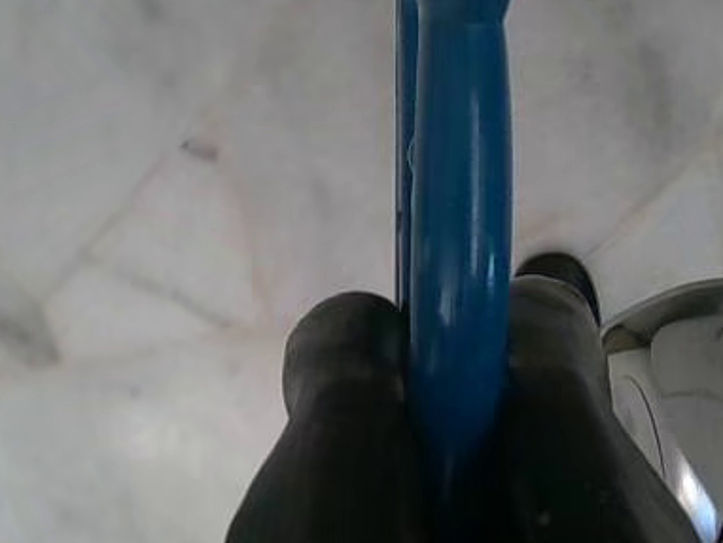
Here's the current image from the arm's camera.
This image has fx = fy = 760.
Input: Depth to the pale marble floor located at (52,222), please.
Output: ~676 mm.
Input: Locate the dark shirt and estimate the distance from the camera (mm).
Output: Dark shirt not found.
